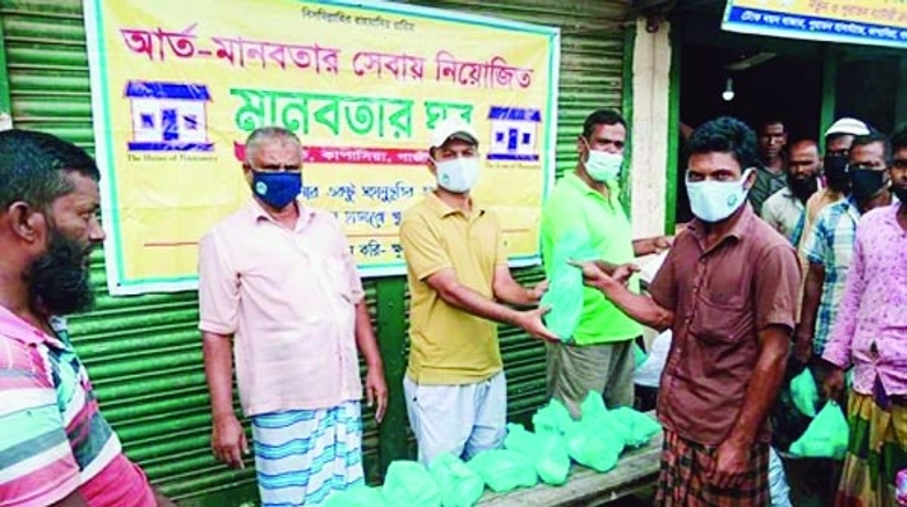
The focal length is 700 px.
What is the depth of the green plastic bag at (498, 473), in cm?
266.8
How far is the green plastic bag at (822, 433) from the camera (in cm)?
324.4
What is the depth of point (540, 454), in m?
2.809
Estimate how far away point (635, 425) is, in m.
3.115
